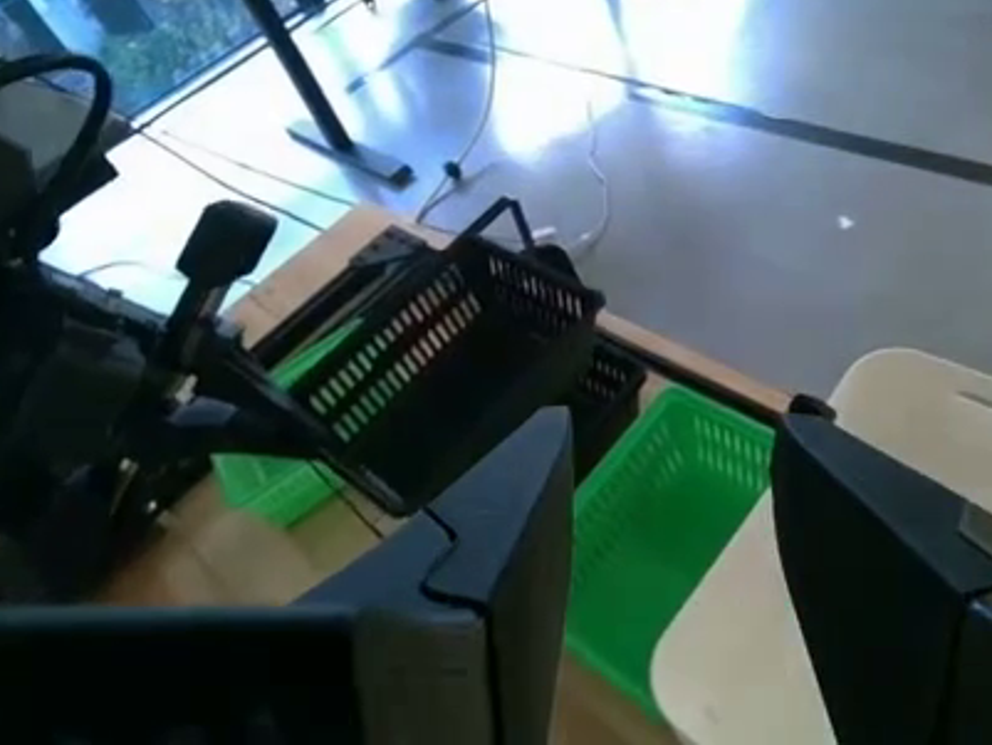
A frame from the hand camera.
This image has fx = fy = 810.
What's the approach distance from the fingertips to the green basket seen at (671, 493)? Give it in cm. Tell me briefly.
Around 32.2 cm forward.
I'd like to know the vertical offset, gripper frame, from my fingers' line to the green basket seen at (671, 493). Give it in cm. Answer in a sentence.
The green basket seen at (671, 493) is 22.5 cm down.
